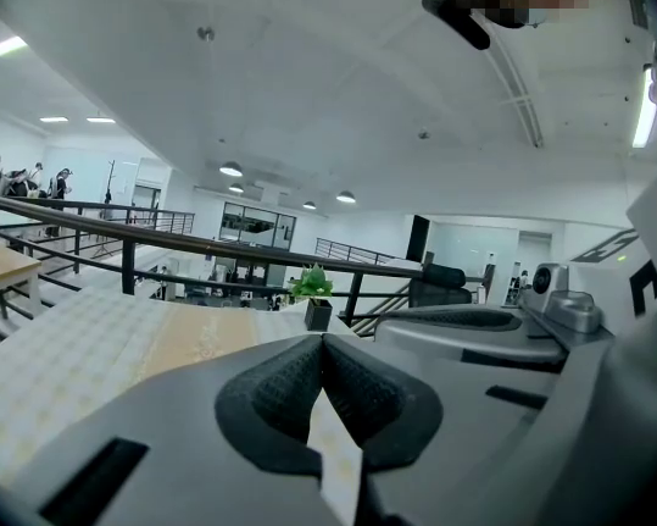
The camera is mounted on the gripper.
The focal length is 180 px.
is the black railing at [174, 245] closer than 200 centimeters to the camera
yes

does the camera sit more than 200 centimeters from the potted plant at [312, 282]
no

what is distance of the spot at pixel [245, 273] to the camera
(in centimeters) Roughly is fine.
Close to 632 centimeters.

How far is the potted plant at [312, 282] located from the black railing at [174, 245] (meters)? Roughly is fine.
Roughly 0.70 meters in a straight line.

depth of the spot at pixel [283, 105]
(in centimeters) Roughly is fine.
Estimated at 224 centimeters.

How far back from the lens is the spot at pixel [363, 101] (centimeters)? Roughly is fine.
It's about 200 centimeters away.

